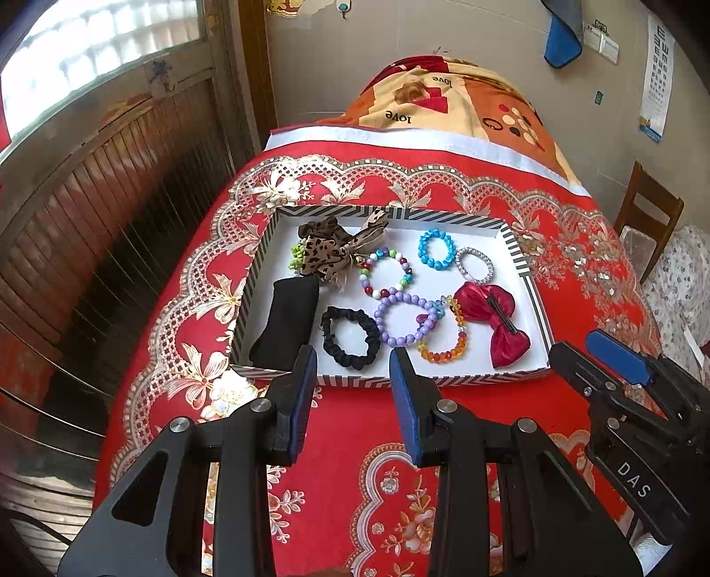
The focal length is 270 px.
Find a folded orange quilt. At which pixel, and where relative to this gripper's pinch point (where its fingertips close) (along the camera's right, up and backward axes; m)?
(452, 102), offset (0.223, 0.450, -0.338)

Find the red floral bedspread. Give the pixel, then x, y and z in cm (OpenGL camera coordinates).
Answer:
[355,488], at (0.4, -17.4, -19.6)

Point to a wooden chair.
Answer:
(648, 217)

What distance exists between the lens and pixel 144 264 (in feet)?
1.300

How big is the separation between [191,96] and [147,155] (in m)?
0.179

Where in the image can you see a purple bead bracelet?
(383,310)

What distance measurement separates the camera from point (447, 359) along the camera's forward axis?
0.872ft

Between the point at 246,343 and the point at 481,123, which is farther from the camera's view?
the point at 481,123

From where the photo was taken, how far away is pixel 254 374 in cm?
23.4

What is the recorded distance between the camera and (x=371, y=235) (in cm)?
33.0

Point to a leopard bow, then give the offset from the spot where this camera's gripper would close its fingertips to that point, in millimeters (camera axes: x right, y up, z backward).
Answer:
(332, 253), offset (-21, 77, -176)

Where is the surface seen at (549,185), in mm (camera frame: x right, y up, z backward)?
(397, 212, -415)

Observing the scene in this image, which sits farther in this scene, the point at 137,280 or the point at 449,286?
the point at 137,280

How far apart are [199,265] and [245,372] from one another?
7.74 inches

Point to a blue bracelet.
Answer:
(437,249)

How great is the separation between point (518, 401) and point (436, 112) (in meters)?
0.531

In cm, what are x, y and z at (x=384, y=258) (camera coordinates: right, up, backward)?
(4.1, 4.1, -34.6)

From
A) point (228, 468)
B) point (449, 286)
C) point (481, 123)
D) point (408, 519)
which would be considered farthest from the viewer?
point (481, 123)

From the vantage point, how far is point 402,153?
0.439 meters

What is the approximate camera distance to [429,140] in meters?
0.438

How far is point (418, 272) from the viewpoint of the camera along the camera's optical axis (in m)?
0.334

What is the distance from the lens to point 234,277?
33.2 cm

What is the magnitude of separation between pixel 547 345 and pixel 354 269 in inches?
9.77
